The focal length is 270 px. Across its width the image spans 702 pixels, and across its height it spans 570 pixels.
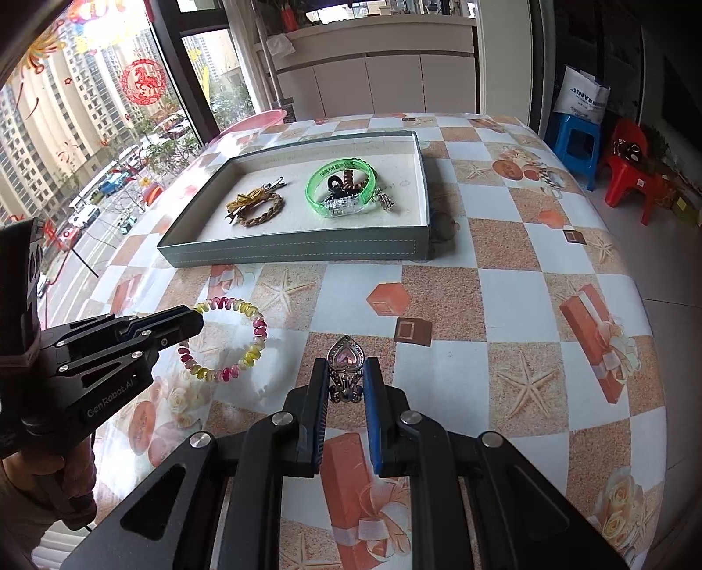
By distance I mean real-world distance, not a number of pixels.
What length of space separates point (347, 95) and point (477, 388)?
1590mm

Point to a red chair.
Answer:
(632,175)

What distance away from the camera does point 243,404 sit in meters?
0.172

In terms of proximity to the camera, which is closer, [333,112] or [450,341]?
[450,341]

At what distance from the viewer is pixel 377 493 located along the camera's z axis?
0.125 m

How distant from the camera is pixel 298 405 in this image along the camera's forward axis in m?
0.084

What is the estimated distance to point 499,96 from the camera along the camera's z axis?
0.881m

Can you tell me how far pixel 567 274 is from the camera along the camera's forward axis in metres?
0.177

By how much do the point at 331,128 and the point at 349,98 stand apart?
1107mm

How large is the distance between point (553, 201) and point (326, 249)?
0.268m

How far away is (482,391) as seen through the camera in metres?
0.148

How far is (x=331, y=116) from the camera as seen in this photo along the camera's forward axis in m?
1.326

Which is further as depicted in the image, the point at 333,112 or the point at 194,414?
the point at 333,112

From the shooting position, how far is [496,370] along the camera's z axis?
0.503ft

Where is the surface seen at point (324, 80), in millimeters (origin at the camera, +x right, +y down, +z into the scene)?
(-108, -1209, 1124)

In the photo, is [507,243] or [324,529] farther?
[507,243]

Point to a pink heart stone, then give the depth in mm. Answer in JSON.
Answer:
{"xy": [346, 358], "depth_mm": 132}

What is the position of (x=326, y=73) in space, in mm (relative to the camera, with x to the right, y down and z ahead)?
(-94, -1232, 1081)

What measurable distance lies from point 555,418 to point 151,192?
129.1 centimetres

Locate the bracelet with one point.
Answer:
[257,333]

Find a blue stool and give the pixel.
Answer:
[575, 140]
